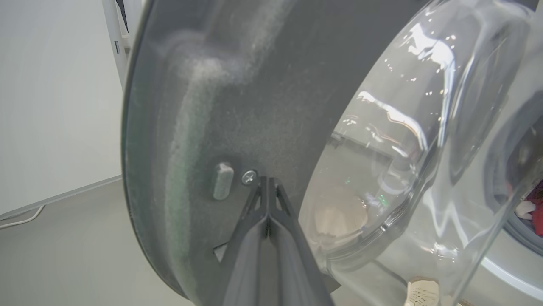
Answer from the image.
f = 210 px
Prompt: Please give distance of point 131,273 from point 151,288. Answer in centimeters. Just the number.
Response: 7

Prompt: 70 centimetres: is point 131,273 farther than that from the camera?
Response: no

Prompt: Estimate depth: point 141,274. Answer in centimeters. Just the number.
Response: 48

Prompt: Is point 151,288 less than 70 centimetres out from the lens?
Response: yes

